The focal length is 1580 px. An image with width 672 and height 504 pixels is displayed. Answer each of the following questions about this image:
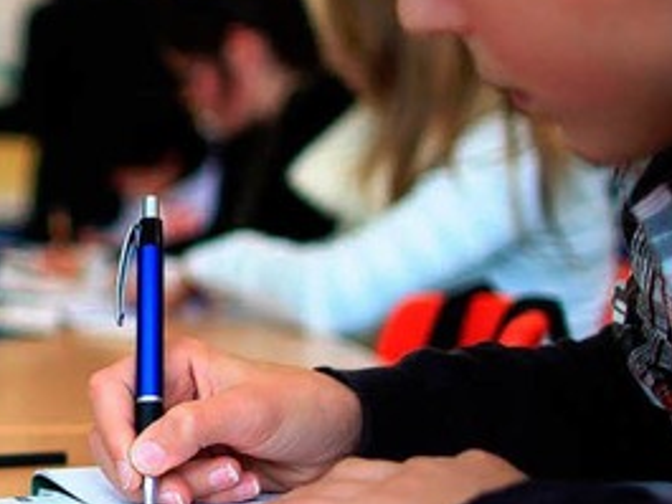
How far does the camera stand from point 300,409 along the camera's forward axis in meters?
0.89

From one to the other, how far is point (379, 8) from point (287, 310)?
1.48 ft

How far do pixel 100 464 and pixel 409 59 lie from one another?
126cm

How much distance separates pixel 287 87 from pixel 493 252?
3.51 feet

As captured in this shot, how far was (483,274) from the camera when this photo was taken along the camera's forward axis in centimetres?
205

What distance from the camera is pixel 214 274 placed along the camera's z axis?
2.06m

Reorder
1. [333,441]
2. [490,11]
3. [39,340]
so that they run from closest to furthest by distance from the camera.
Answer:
1. [490,11]
2. [333,441]
3. [39,340]

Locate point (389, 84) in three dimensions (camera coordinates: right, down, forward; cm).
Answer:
(7, -23, 216)

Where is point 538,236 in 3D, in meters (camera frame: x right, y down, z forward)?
(0.25, -0.02, 2.00)

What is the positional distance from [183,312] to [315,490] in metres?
1.44

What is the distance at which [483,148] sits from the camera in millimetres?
2026

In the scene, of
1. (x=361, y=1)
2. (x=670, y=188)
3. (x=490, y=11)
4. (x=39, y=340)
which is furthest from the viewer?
(x=361, y=1)

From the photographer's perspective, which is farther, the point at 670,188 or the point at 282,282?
the point at 282,282

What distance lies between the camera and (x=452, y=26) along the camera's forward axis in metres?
0.67

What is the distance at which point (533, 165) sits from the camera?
1.96 meters

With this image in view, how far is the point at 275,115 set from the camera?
9.44 ft

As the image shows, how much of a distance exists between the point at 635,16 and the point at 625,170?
246mm

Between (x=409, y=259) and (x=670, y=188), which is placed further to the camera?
(x=409, y=259)

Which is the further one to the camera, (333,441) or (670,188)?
(333,441)

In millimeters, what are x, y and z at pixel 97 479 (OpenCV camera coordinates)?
(-143, 137, 940)

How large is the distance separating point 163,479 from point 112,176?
2.96 metres

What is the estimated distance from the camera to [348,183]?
7.79ft

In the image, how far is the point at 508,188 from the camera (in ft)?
6.46
